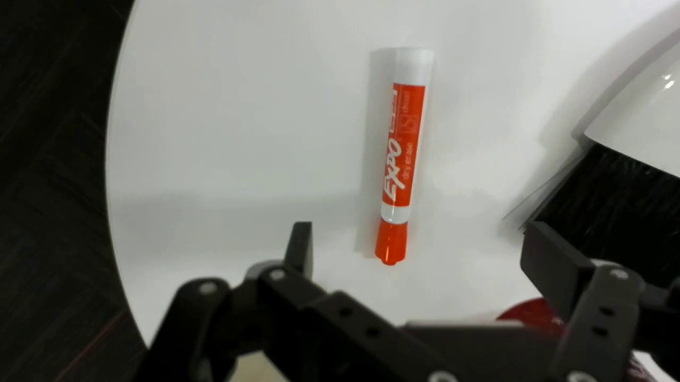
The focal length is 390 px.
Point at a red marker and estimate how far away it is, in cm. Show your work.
Pixel: (404, 144)
Edges: (389, 265), (415, 49)
Apparent size = sqrt((415 - 389)^2 + (265 - 49)^2) = 218 px
Real size: about 11.8 cm
Depth = focal length * real size / apparent size = 390 * 11.8 / 218 = 21.1 cm
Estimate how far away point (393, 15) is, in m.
0.19
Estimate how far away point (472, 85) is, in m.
0.20
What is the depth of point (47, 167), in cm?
96.2
